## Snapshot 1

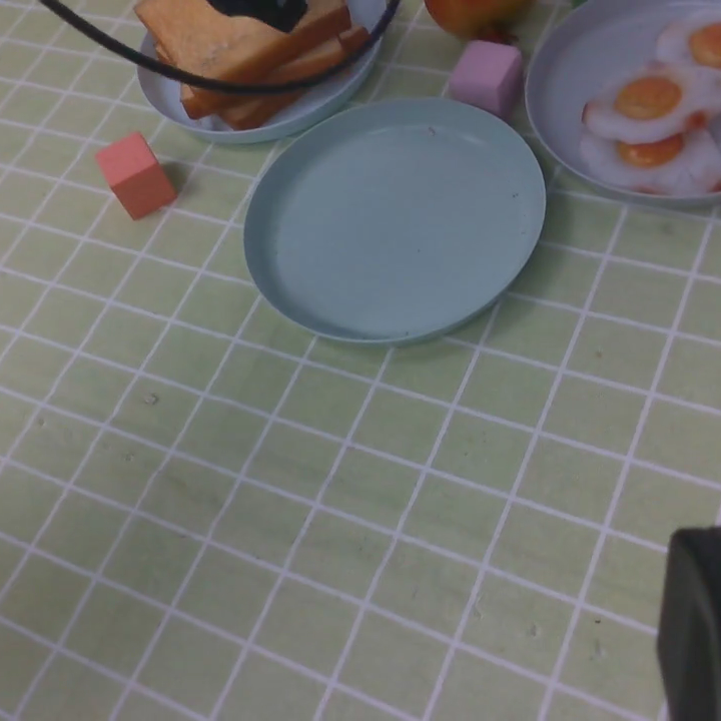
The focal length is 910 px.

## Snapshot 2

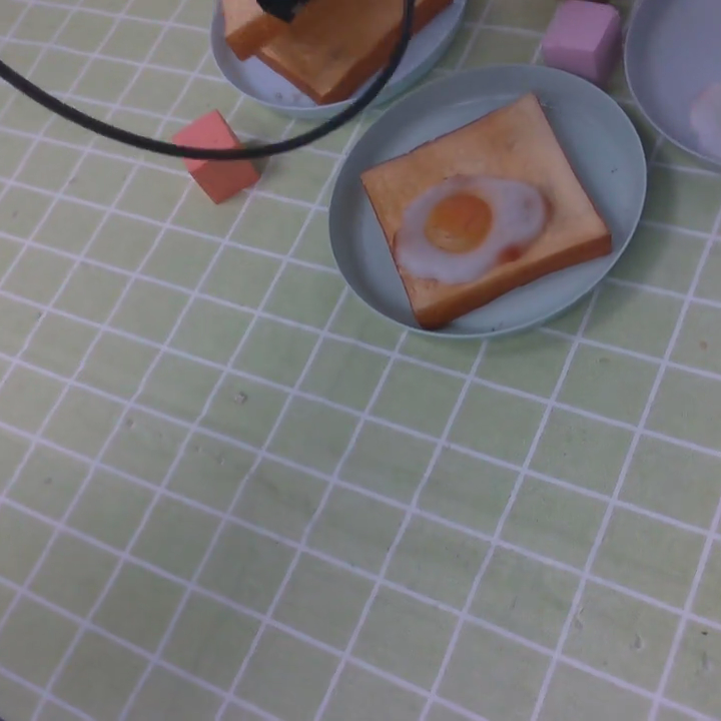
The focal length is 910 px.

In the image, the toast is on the right.
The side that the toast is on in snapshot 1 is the left.
